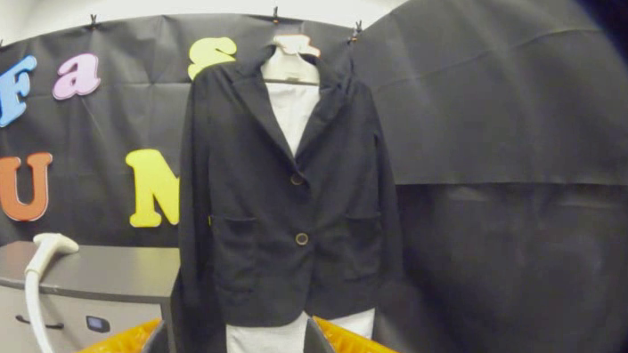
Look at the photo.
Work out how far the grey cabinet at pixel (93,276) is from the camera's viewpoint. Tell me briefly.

Approximately 356 millimeters.

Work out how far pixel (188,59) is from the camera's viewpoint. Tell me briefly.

Approximately 944 millimeters.

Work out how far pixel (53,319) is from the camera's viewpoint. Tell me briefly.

Approximately 262 millimeters.

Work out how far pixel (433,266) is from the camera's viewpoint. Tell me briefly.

Approximately 779 millimeters.

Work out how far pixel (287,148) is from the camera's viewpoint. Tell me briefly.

Approximately 511 millimeters.

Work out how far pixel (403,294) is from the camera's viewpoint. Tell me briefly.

Approximately 870 millimeters.

